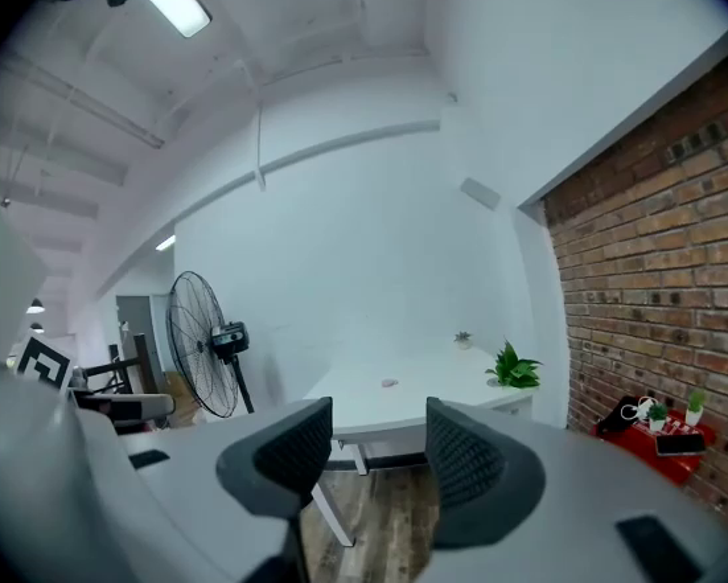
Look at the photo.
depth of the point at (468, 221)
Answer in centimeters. It's 97.8 cm away.
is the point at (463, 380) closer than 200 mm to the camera No
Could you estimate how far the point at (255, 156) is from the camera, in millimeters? Looks like 1132 mm.
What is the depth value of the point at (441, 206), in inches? 39.5 in.
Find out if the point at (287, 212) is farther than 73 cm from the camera Yes
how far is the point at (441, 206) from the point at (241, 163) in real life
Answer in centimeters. About 134.9 cm apart.
